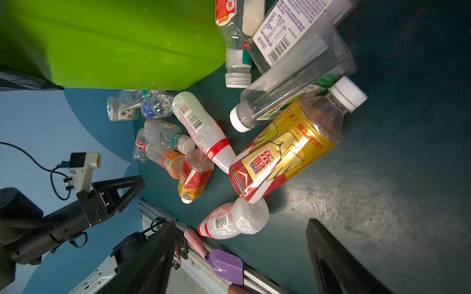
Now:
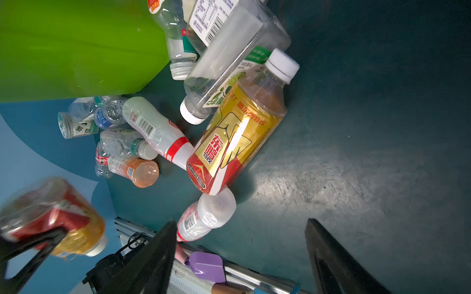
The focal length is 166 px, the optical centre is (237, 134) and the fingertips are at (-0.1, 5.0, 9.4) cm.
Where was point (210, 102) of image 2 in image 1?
[264, 116]
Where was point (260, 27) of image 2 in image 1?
[333, 56]
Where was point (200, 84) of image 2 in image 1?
[259, 98]
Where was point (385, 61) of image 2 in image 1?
[467, 106]
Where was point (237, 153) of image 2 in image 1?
[286, 169]
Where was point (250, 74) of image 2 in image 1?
[311, 96]
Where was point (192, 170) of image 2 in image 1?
[236, 176]
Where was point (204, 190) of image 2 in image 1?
[244, 197]
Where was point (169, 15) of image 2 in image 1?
[233, 28]
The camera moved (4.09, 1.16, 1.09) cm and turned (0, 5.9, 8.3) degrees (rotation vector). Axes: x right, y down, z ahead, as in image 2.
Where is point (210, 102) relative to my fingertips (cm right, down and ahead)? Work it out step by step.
Same point in image 1: (264, 116)
Lens distortion: small
Without the rotation = (264, 116) rotated by (0, -5.9, -8.3) degrees = (244, 114)
Shift in x = 244 - 210 = 34 px
Pixels from centre = 244 - 237 = 7 px
Depth = (focal length * move right - pixels from centre * move ahead) / shift = (166 * 4.09 - 7 * 1.09) / 34 = (678.94 - 7.63) / 34 = 671.31 / 34 = 19.7 cm
Right of the camera: about -3.2 cm
Down from the camera: about -3.6 cm
Offset = (right, down, depth) - fingertips = (-3.2, -3.6, 19.7) - (-0.1, 5.0, 9.4) = (-3.1, -8.6, 10.3) cm
Would the fingertips close on that exact spot? no
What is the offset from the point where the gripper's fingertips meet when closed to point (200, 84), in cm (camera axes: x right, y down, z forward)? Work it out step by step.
Same point in image 1: (259, 98)
Lens distortion: small
Without the rotation = (259, 98) rotated by (0, -5.9, -8.3) degrees = (236, 97)
Shift in x = 236 - 200 = 36 px
Pixels from centre = 236 - 237 = -1 px
Depth = (focal length * move right - pixels from centre * move ahead) / shift = (166 * 4.09 - (-1) * 1.09) / 36 = (678.94 - (-1.09)) / 36 = 680.03 / 36 = 18.9 cm
Right of the camera: about -4.2 cm
Down from the camera: about -5.4 cm
Offset = (right, down, depth) - fingertips = (-4.2, -5.4, 18.9) - (-0.1, 5.0, 9.4) = (-4.1, -10.4, 9.5) cm
Would the fingertips close on that exact spot? no
